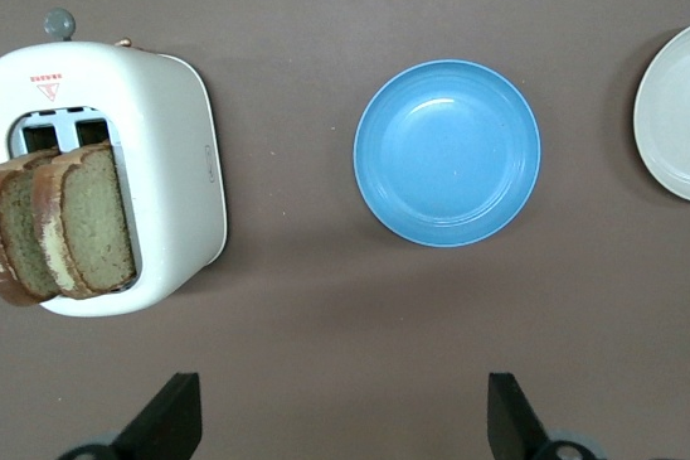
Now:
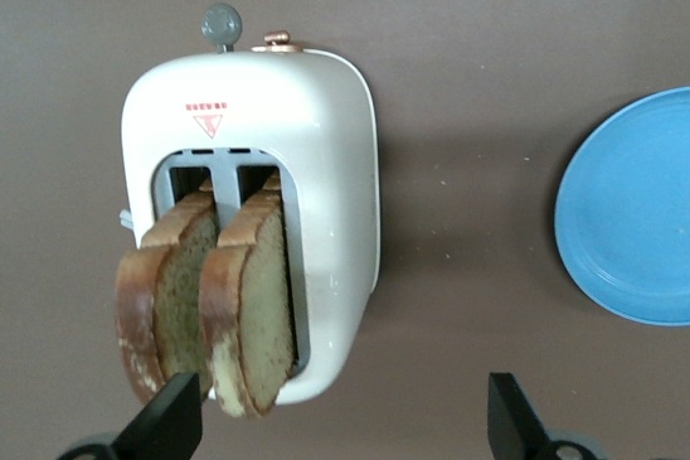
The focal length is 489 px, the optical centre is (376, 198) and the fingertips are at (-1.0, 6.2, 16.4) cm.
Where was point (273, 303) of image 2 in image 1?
[106, 219]
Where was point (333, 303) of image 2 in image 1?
[157, 223]
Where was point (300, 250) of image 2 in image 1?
[126, 181]
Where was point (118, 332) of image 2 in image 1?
out of view
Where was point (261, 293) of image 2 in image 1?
[89, 203]
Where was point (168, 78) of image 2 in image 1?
[15, 59]
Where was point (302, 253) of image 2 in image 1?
[128, 184]
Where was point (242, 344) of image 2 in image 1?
[66, 228]
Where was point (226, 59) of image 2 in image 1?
[61, 45]
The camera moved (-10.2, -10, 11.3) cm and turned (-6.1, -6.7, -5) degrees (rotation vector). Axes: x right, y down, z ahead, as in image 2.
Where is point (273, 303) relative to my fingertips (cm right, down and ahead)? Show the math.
In image 1: (106, 219)
Lens distortion: small
Corrected for the turn = (106, 219) rotated by (6.1, 6.7, 5) degrees = (177, 147)
Parallax in y = 147 - 303 = -156 px
Pixels from centre = 147 - 198 = -51 px
Depth = (focal length * move down - pixels from centre * move ahead) / parallax = (489 * (-10) - (-51) * 11.3) / (-156) = (-4890 - (-576.3)) / (-156) = -4313.7 / (-156) = 27.7 cm
Right of the camera = (x - centre x) * depth / focal length = (273 - 376) * 27.7 / 489 = -5.8 cm
Down from the camera = (y - centre y) * depth / focal length = (303 - 198) * 27.7 / 489 = 5.9 cm
From the fingertips = (right, down, depth) - fingertips = (-5.8, 5.9, 27.7) - (-1.0, 6.2, 16.4) = (-4.8, -0.3, 11.3) cm
Between the fingers? no
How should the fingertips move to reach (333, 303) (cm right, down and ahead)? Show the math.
In image 1: (157, 223)
Lens distortion: small
Corrected for the turn = (157, 223) rotated by (6.1, 6.7, 5) degrees = (223, 155)
Parallax in y = 155 - 303 = -148 px
Pixels from centre = 155 - 198 = -43 px
Depth = (focal length * move down - pixels from centre * move ahead) / parallax = (489 * (-10) - (-43) * 11.3) / (-148) = (-4890 - (-485.9)) / (-148) = -4404.1 / (-148) = 29.8 cm
Right of the camera = (x - centre x) * depth / focal length = (333 - 376) * 29.8 / 489 = -2.6 cm
Down from the camera = (y - centre y) * depth / focal length = (303 - 198) * 29.8 / 489 = 6.4 cm
From the fingertips = (right, down, depth) - fingertips = (-2.6, 6.4, 29.8) - (-1.0, 6.2, 16.4) = (-1.6, 0.2, 13.4) cm
Between the fingers? no
